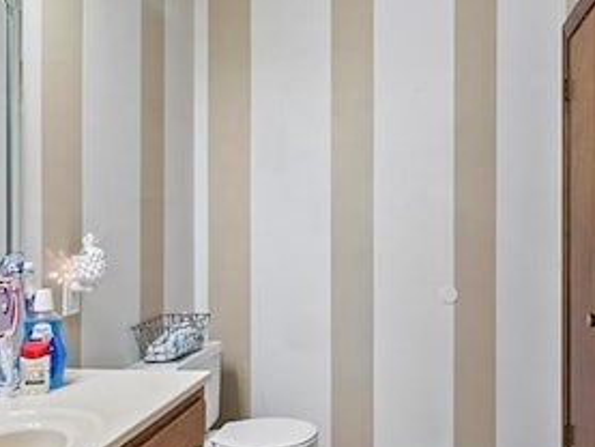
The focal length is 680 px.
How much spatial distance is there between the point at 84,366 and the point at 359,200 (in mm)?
1400

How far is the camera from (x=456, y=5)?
314 centimetres

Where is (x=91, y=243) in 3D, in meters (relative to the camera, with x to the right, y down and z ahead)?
(-0.64, 0.07, 2.32)

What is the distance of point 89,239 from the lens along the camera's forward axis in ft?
7.59

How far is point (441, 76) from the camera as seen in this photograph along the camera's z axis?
10.3 ft

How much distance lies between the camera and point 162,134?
3009 millimetres

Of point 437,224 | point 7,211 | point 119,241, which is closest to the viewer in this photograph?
point 7,211

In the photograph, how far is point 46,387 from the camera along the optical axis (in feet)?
5.95

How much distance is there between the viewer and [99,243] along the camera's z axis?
250 cm

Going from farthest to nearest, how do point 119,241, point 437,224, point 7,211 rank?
point 437,224 → point 119,241 → point 7,211

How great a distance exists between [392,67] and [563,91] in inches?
31.3

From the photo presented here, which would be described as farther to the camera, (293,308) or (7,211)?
(293,308)

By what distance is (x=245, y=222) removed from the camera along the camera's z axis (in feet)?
10.8

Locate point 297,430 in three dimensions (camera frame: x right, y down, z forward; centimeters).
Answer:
(1, 83, 269)

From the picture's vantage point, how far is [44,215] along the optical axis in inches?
86.3

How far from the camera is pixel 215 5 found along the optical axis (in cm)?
336

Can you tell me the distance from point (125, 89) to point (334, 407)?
1.62 meters

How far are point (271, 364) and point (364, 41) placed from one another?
1.56 meters

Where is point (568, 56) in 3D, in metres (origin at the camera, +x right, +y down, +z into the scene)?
(1.17, -0.72, 2.82)

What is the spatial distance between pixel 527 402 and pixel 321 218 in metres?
1.30

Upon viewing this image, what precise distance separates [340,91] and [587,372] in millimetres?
1688

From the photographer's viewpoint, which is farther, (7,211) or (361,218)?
(361,218)
